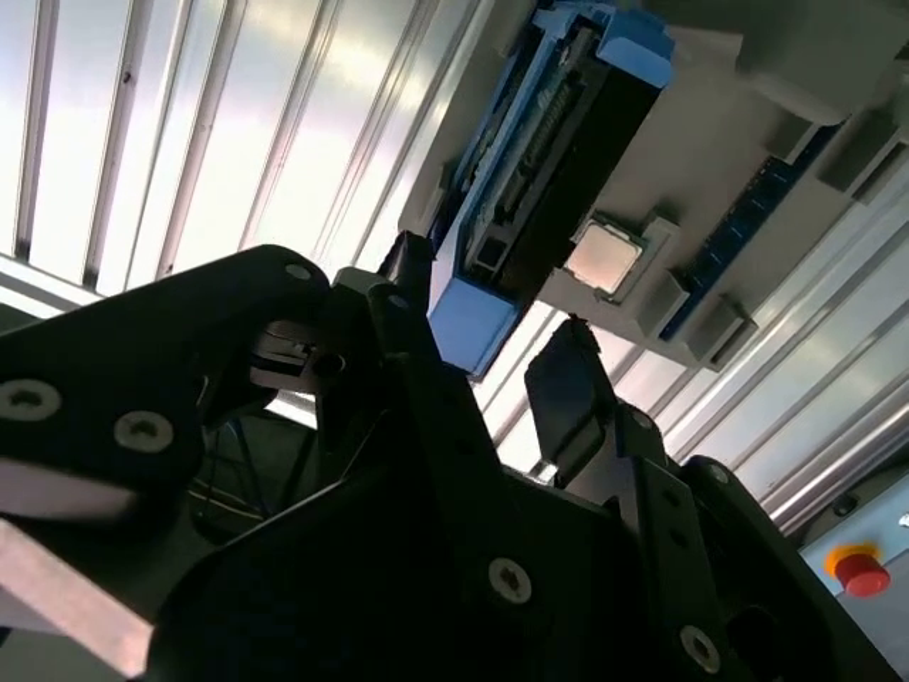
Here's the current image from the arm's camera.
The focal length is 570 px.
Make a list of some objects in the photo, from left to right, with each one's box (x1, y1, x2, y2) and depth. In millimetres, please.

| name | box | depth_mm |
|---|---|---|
| blue and black bracket | [429, 1, 673, 377] | 143 |
| red emergency stop button | [827, 544, 891, 598] | 371 |

